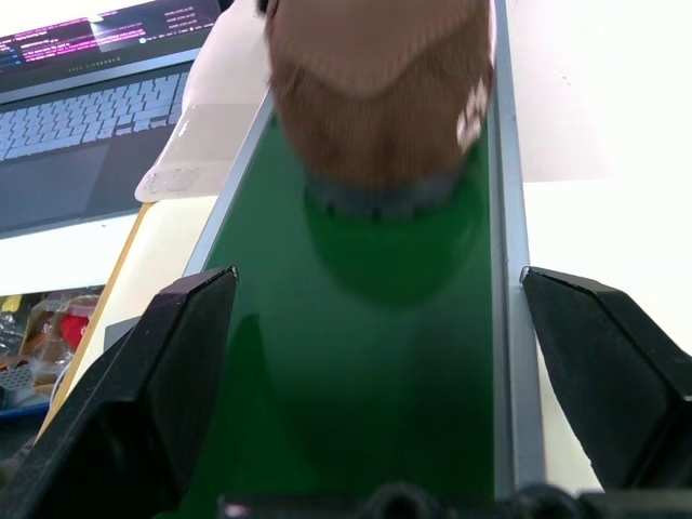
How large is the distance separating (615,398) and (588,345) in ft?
0.033

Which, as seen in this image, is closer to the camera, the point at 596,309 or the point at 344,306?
the point at 596,309

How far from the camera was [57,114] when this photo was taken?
0.470 m

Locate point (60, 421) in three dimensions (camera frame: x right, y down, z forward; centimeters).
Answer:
(-3.9, 2.2, 5.7)

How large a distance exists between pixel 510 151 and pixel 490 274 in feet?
0.166

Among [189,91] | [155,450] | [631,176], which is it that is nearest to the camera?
[155,450]

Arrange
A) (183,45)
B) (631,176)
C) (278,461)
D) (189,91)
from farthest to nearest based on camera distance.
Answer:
1. (183,45)
2. (189,91)
3. (631,176)
4. (278,461)

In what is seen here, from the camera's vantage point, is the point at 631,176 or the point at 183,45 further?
the point at 183,45

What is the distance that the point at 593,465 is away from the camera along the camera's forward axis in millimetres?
75

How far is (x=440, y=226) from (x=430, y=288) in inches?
0.77

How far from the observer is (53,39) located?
44.2 cm

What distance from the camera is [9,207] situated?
0.394 metres

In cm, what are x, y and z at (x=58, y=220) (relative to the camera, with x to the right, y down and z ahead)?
(-25.2, -3.6, 36.9)

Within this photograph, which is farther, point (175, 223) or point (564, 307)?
point (175, 223)

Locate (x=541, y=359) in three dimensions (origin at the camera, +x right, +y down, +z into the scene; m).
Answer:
(0.048, 0.025, 0.105)

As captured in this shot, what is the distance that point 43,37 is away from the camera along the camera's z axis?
0.441m

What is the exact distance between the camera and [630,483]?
0.066 m

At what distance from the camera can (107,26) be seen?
42.9 centimetres

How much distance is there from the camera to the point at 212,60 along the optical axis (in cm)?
32.8

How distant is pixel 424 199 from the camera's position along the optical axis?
122 mm

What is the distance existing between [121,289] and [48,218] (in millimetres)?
226

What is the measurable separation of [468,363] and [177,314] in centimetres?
6.3

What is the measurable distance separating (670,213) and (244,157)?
0.561ft
